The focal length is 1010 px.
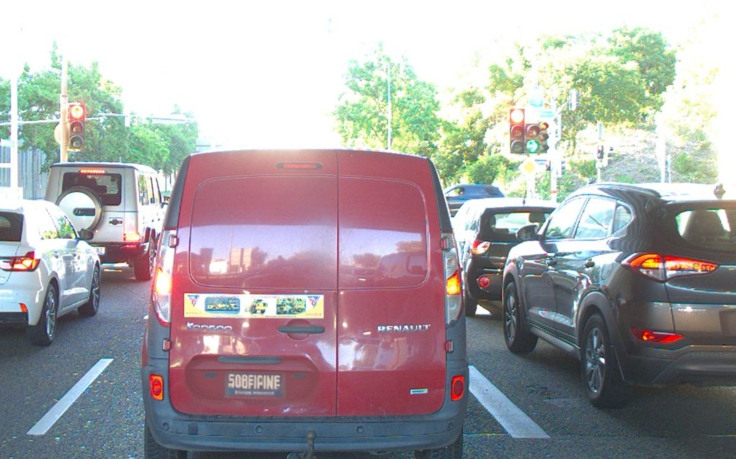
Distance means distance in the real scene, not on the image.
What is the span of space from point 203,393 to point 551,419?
10.4 feet

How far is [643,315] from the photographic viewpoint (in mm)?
7119

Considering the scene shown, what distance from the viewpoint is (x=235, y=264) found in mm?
5100

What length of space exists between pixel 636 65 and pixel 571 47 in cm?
560

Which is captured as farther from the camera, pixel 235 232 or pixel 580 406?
pixel 580 406

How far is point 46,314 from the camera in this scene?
382 inches

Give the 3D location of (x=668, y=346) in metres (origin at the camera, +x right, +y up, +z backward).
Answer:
(2.03, -0.76, -7.03)

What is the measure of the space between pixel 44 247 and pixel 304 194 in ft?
18.8

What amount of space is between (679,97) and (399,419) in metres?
52.5

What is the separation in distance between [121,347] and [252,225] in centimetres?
546

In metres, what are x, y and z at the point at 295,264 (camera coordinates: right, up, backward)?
(-0.36, -0.17, -5.06)

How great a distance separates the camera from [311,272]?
16.5 feet

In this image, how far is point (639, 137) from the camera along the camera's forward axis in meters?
72.6

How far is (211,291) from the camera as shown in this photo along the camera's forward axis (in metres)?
5.03

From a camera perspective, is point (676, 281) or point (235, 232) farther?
point (676, 281)

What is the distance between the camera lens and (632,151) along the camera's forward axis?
71.0m

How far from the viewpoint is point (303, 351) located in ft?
16.6

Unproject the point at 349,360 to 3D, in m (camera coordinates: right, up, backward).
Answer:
(-0.09, -0.62, -5.06)

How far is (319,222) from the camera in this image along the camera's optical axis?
5094 mm

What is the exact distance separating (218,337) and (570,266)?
444 centimetres

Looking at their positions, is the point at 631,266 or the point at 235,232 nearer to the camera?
the point at 235,232

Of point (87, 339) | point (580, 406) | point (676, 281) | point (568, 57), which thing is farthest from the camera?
point (568, 57)

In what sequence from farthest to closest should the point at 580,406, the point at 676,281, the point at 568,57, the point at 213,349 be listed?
the point at 568,57 → the point at 580,406 → the point at 676,281 → the point at 213,349
